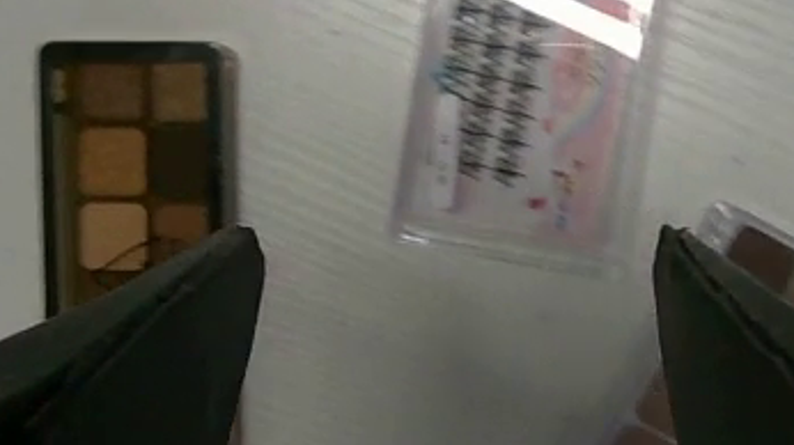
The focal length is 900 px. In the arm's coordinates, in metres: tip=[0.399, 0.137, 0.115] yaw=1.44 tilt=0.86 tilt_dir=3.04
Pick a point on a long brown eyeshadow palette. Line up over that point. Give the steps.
Long brown eyeshadow palette: at (136, 164)
Going straight down, the gripper lands at: (487, 201)
Offset right in the image ≈ -0.097 m
Offset up in the image ≈ 0.010 m
Image right, in the arm's axes = (cos(yaw), sin(yaw)) = (cos(1.44), sin(1.44)) = (0.130, 0.991)
Image up, in the arm's axes = (-sin(yaw), cos(yaw)) = (-0.991, 0.130)
Move = offset right * image right + offset up * image up = -0.097 * (0.130, 0.991) + 0.010 * (-0.991, 0.130) = (-0.023, -0.095) m
New position = tip + move = (0.399, 0.137) + (-0.023, -0.095) = (0.376, 0.042) m
Length of the move = sqrt((-0.023)^2 + (-0.095)^2) = 0.098 m
Lined up before moving (within 0.02 m)? 0.098 >= 0.02, so no
